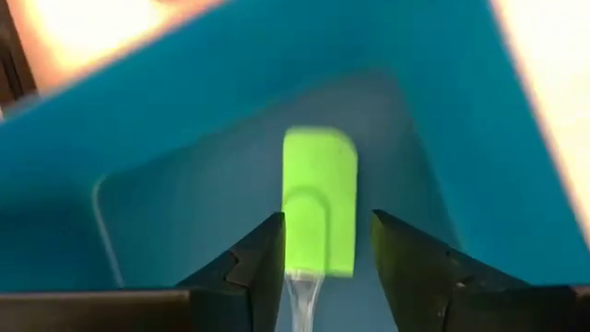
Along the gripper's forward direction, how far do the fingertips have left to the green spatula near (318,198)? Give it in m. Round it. 0.02 meters
